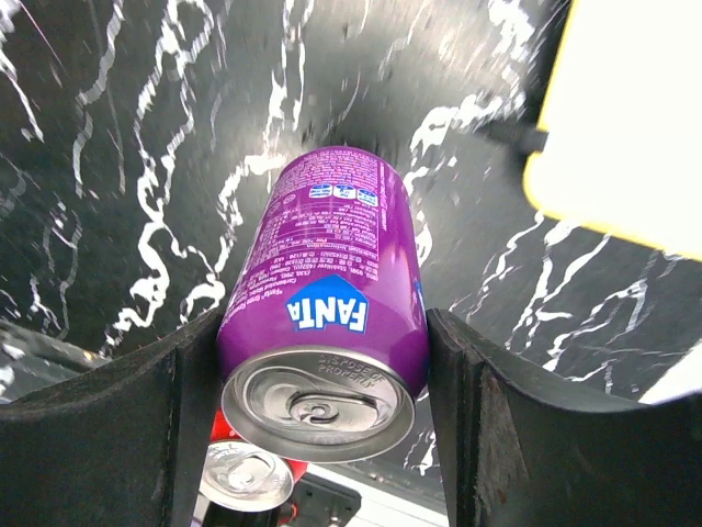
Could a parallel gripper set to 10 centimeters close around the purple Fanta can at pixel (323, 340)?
Yes.

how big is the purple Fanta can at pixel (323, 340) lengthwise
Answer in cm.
11.6

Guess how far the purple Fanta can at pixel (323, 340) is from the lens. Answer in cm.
10.4

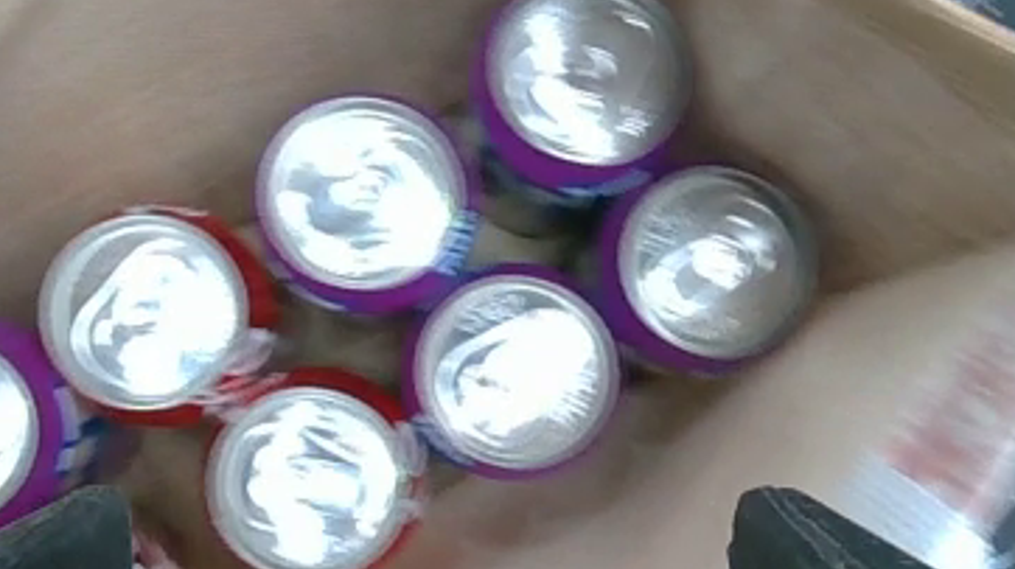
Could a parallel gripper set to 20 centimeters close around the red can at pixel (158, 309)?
Yes.

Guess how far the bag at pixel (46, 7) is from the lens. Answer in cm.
23.3

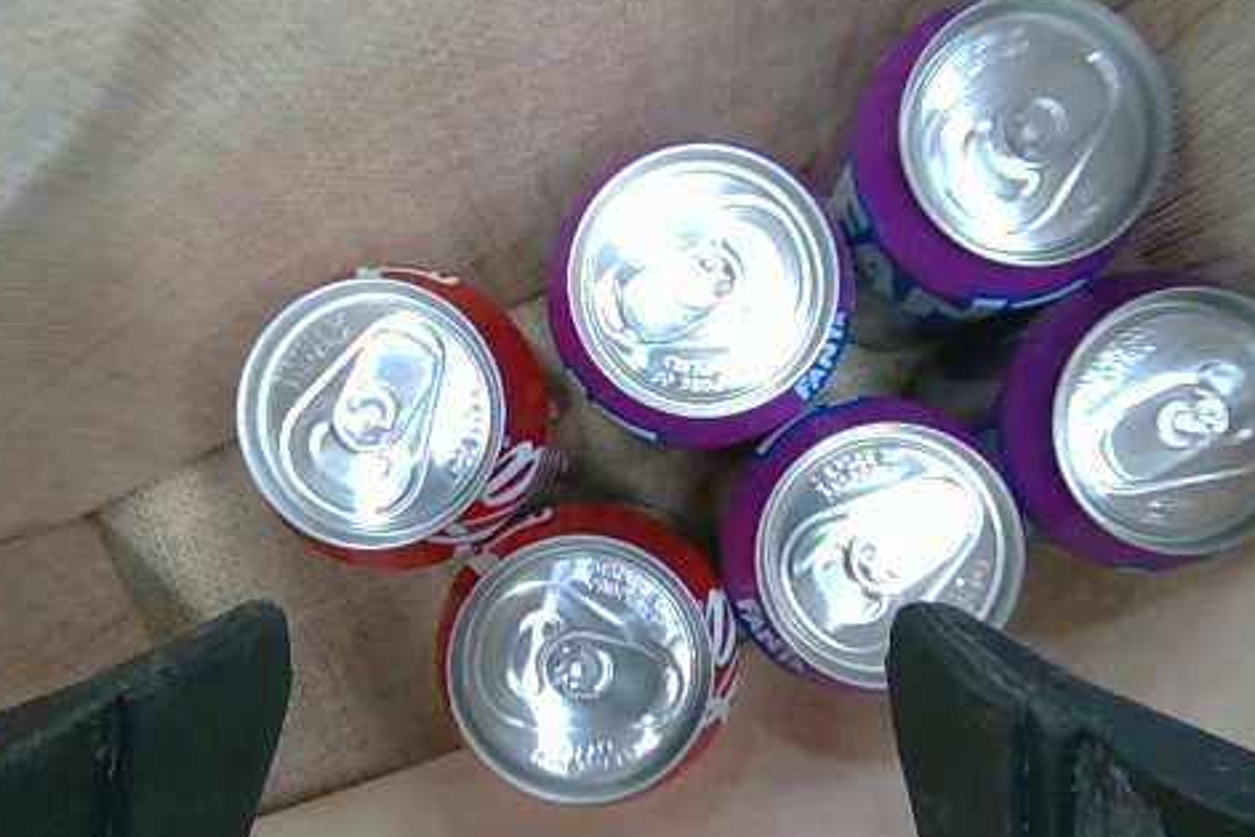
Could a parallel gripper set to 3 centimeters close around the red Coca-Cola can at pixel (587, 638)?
No.

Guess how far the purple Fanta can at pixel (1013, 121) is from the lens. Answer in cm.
20.6

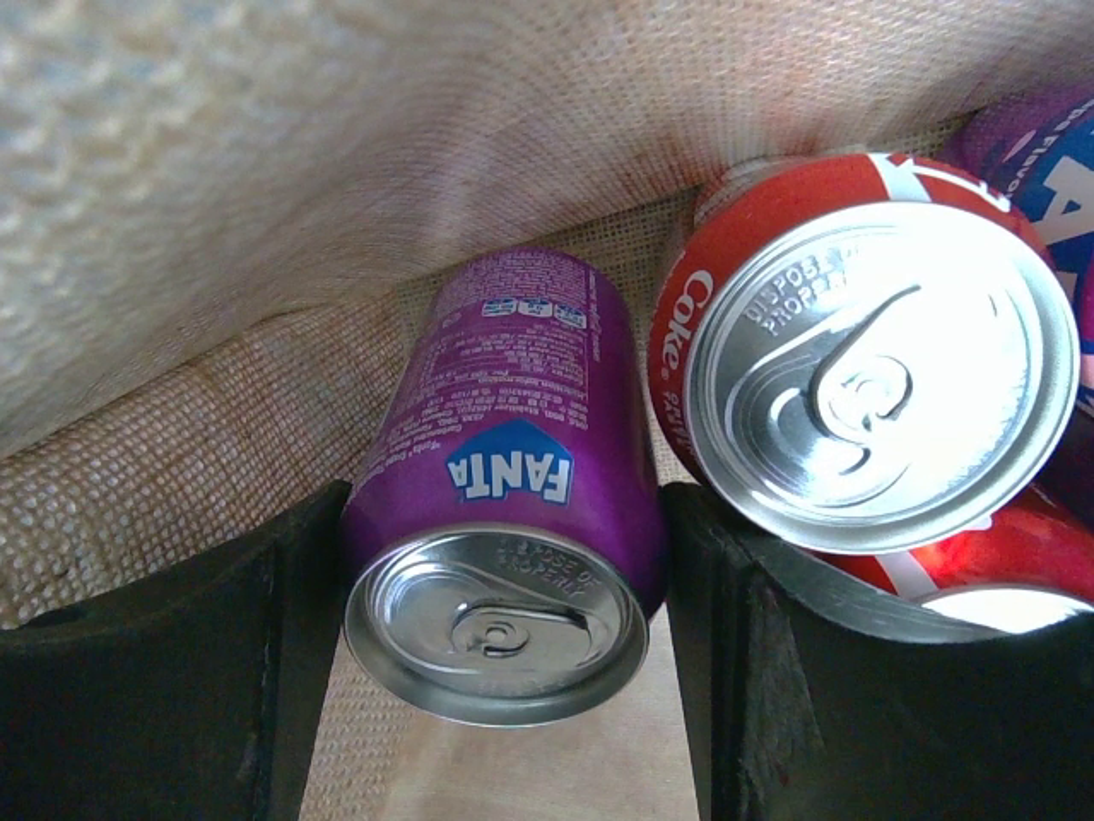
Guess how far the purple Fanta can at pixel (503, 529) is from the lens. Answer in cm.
10.0

